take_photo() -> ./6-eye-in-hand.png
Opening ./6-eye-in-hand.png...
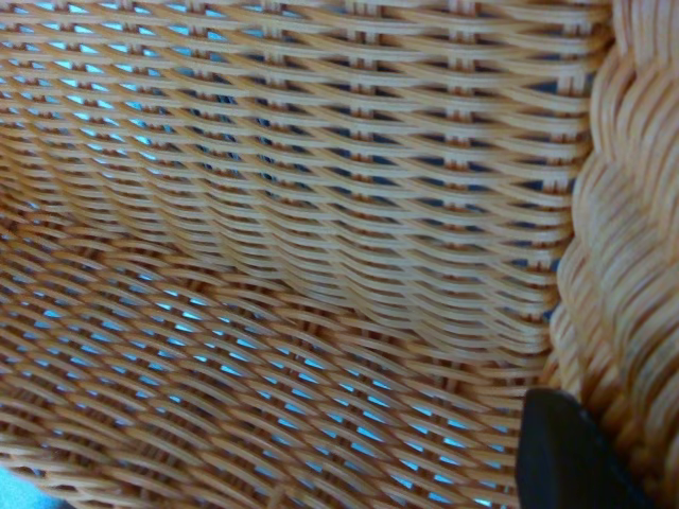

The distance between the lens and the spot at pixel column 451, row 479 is 20.7 cm.
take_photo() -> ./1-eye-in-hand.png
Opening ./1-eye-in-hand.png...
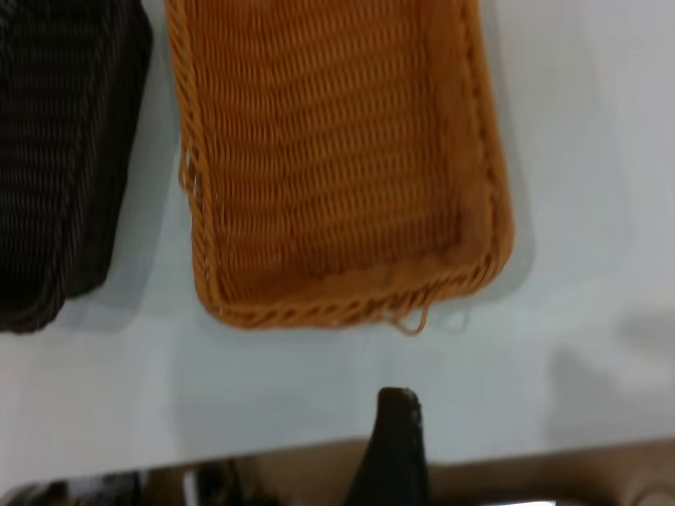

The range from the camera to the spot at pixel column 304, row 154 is 48.3 cm.
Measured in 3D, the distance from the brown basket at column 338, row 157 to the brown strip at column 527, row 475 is 25.2 cm.
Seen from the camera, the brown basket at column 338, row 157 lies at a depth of 47.2 cm.
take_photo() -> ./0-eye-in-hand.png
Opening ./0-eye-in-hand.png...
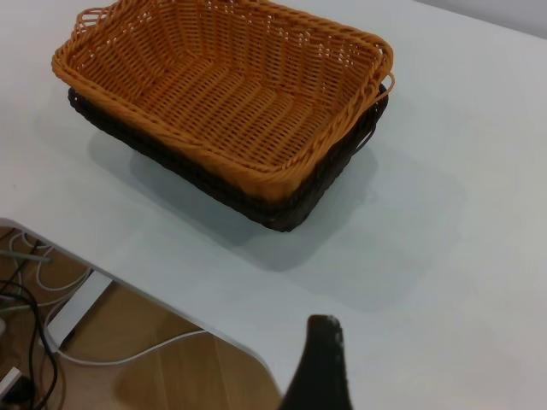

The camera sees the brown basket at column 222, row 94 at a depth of 61.2 cm.
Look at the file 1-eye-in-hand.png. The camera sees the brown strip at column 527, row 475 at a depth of 41.4 cm.
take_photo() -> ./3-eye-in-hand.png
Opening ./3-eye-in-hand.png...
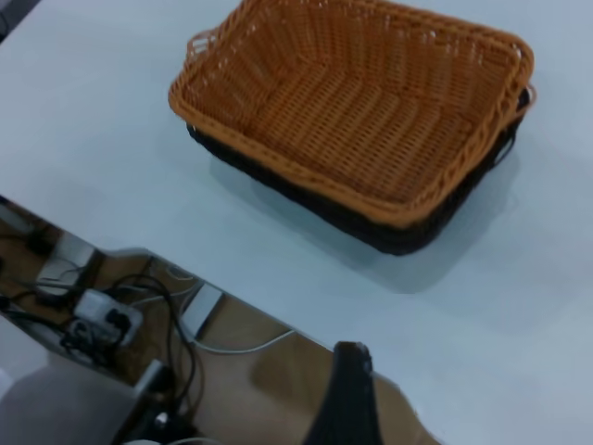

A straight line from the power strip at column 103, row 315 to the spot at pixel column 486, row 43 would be 134.2 cm long.
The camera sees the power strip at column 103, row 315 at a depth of 156.7 cm.
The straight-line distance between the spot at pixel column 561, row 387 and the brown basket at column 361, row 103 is 51.5 cm.
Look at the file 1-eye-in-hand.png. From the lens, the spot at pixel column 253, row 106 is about 48.6 cm away.
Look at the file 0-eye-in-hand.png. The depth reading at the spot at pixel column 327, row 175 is 48.2 cm.
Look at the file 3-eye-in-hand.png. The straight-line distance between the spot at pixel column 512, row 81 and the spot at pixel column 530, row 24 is 25.4 cm.
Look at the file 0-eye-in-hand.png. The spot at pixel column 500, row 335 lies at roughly 48.5 cm from the camera.
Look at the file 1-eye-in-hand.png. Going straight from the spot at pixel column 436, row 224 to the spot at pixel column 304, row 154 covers 11.5 cm.
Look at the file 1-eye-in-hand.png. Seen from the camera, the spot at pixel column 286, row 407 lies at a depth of 47.7 cm.
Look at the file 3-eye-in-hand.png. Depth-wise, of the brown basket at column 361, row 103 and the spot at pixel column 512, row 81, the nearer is the spot at pixel column 512, row 81.
